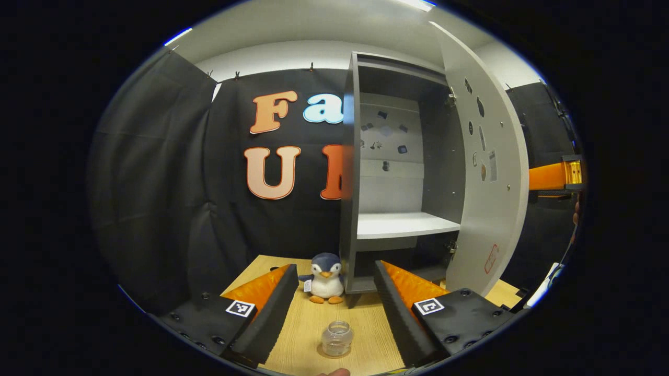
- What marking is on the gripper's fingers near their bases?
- Each has a white square tag with a black pattern printed on it.
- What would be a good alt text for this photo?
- A fisheye view from a gripper shows a plush penguin, a clear jar and an open cabinet on a wooden surface, with large letters on a black backdrop.
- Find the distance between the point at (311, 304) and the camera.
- approx. 47.6 cm
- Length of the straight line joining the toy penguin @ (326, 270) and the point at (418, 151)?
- approx. 67.7 cm
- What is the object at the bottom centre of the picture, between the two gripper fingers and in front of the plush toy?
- It is a small, clear, empty-looking jar.
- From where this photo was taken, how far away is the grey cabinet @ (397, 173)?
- approx. 67.1 cm
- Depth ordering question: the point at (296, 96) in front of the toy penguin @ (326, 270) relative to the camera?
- no
